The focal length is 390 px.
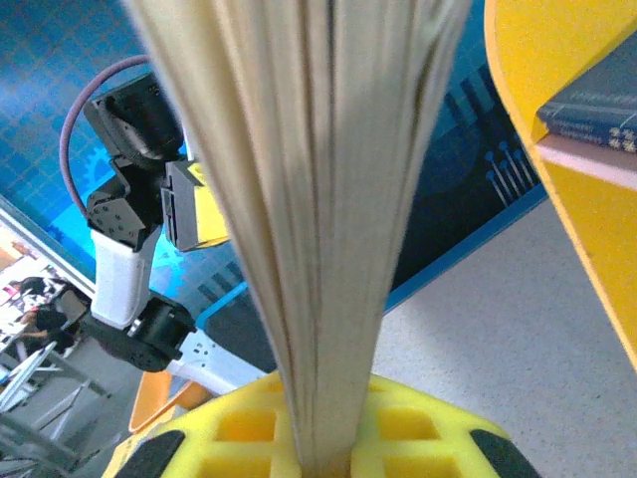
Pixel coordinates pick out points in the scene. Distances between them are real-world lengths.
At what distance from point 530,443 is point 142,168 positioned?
0.565 meters

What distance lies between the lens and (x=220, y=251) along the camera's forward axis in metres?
0.844

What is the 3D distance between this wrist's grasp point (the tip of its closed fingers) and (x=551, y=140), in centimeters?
22.7

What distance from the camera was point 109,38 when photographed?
66.4 centimetres

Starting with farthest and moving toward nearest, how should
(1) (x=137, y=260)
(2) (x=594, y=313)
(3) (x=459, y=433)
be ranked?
(2) (x=594, y=313) → (1) (x=137, y=260) → (3) (x=459, y=433)

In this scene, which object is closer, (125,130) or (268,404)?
(268,404)

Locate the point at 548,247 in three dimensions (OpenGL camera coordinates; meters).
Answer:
(0.428, -0.008, -0.723)

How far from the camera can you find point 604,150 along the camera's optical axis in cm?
20.2

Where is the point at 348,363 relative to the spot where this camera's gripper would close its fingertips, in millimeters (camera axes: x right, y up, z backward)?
(3, 16, 34)

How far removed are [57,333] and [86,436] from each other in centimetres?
158.4

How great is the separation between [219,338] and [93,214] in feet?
1.979

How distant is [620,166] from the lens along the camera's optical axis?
0.188 meters

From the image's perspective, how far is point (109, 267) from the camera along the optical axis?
44.1 cm

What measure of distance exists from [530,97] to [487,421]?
0.232 meters

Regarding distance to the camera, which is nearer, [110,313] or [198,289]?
[110,313]

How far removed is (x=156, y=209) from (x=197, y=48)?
1.200 feet

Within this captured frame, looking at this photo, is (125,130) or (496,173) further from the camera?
(496,173)

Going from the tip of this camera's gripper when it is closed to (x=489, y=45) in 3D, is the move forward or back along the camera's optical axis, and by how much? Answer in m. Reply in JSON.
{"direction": "forward", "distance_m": 0.135}

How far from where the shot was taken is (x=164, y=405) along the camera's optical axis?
0.945 meters

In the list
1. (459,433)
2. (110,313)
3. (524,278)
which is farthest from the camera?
(524,278)

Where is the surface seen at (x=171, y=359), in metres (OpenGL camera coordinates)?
(-0.207, -0.163, -0.542)

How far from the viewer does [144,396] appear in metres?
1.067

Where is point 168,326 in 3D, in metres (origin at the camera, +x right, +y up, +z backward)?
(-0.215, -0.118, -0.553)

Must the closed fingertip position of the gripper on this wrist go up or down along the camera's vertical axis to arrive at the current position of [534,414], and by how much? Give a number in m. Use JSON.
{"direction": "down", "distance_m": 0.197}

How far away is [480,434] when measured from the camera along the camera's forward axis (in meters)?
0.060

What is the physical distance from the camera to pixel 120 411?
3.136 m

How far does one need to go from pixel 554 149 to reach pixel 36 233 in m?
0.880
